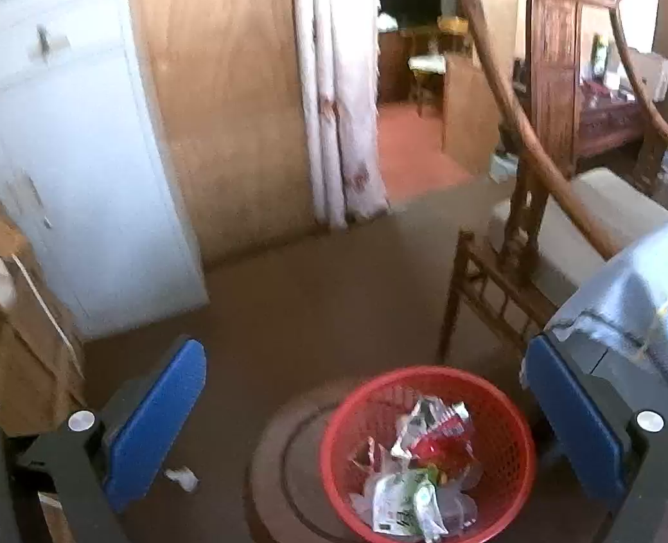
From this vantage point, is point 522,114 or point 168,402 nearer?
point 168,402

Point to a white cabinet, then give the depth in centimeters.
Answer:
[45, 104], 69.8 centimeters

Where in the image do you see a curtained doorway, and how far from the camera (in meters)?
(410,135), 2.588 meters

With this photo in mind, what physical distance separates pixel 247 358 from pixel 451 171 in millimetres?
1646

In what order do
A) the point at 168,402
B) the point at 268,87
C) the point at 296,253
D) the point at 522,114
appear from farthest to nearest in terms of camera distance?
1. the point at 296,253
2. the point at 268,87
3. the point at 522,114
4. the point at 168,402

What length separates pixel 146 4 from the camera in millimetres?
942

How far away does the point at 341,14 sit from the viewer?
1.18 meters

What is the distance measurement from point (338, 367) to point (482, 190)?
1196 mm

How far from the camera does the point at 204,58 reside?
3.758 ft

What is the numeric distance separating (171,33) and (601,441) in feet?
4.59

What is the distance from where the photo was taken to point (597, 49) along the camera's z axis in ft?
5.59

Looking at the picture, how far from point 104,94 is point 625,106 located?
224.7cm

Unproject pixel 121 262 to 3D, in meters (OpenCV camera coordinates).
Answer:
(-0.642, -0.011, 1.069)

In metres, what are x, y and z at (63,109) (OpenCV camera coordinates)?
(-0.667, -0.361, 0.732)

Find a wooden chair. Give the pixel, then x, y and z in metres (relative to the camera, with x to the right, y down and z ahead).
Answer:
(520,226), at (0.324, -0.073, 0.631)

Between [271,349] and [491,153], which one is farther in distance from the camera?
[491,153]

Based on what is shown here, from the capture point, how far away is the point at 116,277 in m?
1.09

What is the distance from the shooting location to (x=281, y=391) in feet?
3.42

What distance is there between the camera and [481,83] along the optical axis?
1.85 metres

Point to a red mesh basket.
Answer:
(514, 464)

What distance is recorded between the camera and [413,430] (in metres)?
0.39
